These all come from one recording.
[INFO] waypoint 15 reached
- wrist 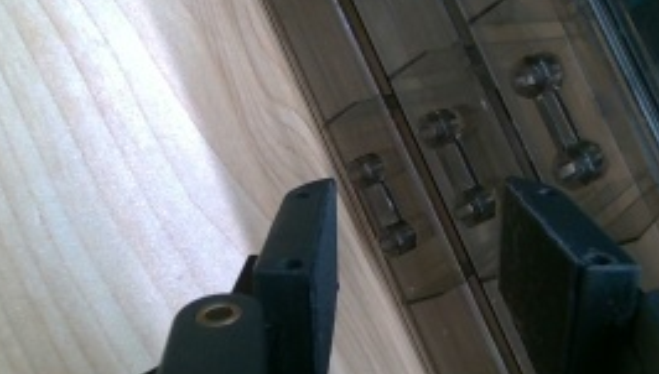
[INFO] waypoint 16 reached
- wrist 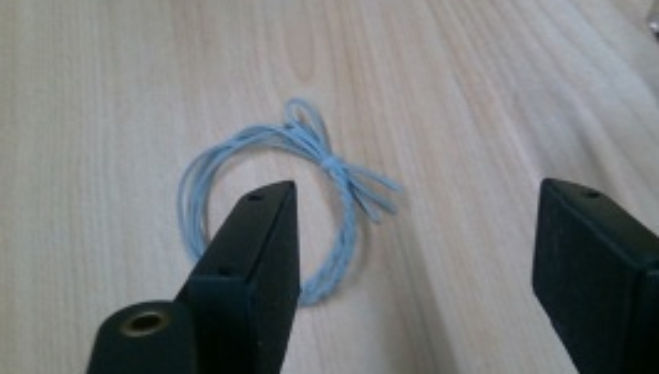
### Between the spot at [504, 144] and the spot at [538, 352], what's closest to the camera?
The spot at [538, 352]

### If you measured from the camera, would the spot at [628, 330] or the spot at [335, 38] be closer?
The spot at [628, 330]

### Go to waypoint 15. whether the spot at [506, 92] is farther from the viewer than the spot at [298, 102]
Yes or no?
No

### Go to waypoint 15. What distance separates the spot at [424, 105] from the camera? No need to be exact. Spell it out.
One hundred sixty-three millimetres

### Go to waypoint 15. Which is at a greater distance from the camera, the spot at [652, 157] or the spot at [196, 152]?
The spot at [196, 152]

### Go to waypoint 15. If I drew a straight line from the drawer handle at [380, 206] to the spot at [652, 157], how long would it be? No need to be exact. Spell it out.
Eighty-four millimetres

